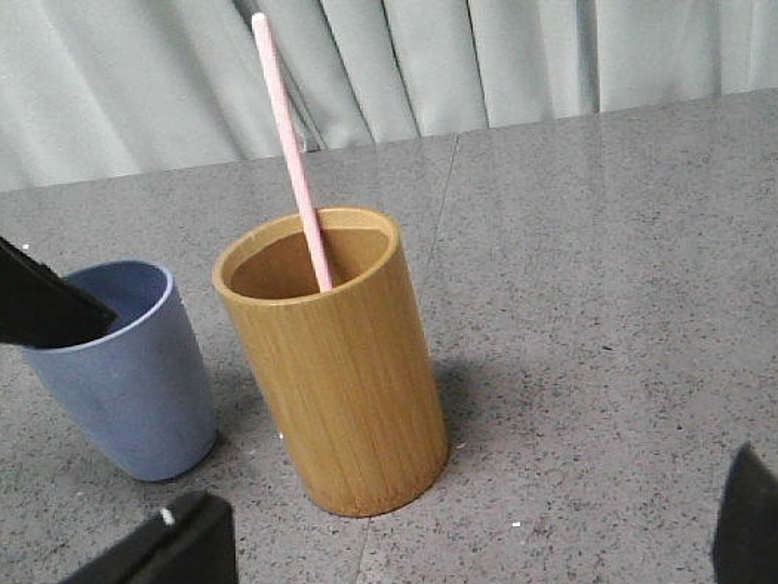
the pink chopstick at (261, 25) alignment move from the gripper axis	Left by 0.088 meters / up by 0.086 meters
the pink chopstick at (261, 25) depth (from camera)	0.313 meters
